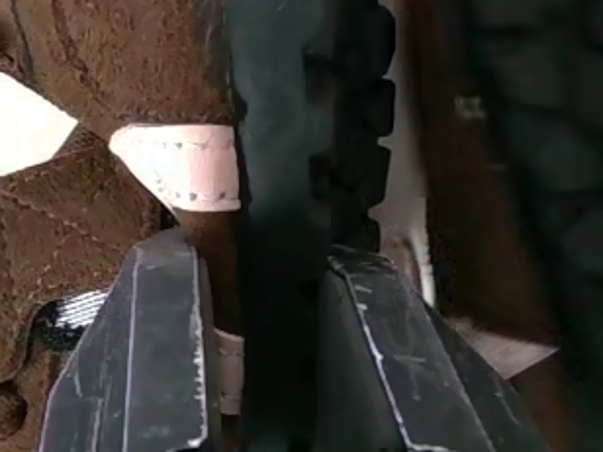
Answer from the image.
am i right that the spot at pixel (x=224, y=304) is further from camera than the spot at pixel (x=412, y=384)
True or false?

True

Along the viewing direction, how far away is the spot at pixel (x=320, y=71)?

The depth is 9.0cm.

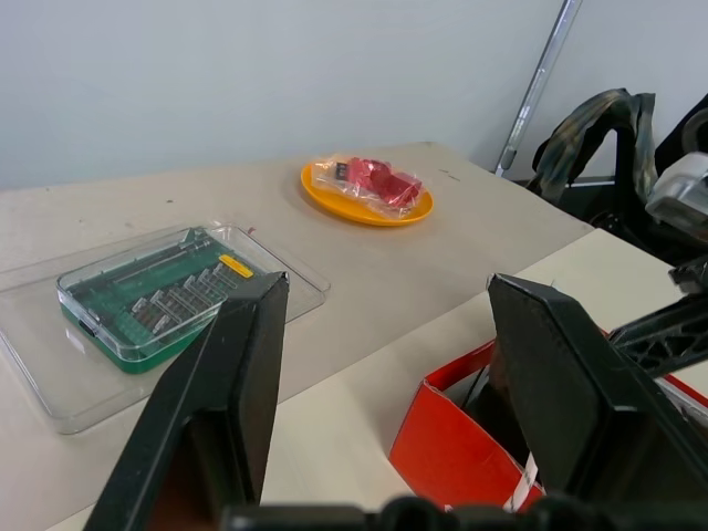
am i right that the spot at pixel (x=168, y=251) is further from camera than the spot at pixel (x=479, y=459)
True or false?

True

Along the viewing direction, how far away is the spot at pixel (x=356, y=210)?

The depth is 55.9cm.

